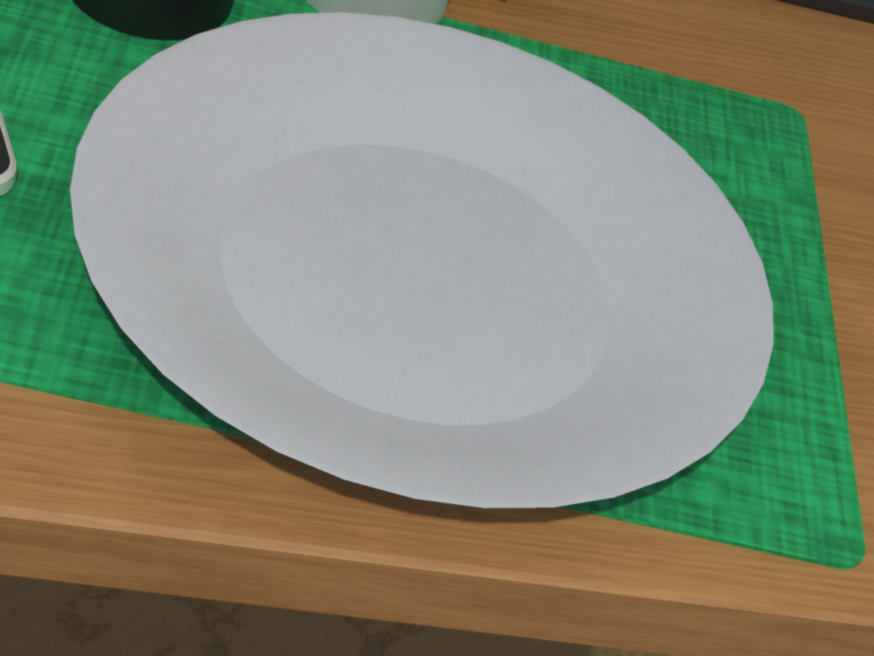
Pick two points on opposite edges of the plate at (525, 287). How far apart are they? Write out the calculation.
Real size ≈ 21.5 cm
Opposite edges: (75, 166), (770, 354)
Size in the image = √((770 − 75)² + (354 − 166)²) = 720 px
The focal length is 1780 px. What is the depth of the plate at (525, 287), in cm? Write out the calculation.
Distance from the camera = focal length × real size / size in the image = 1780 × 21.5 / 720 = 53.2 cm
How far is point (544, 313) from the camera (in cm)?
55.8
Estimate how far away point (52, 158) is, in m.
0.558
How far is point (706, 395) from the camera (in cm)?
52.7
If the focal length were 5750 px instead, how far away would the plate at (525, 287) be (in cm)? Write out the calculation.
Distance from the camera = focal length × real size / size in the image = 5750 × 21.5 / 720 = 171.7 cm
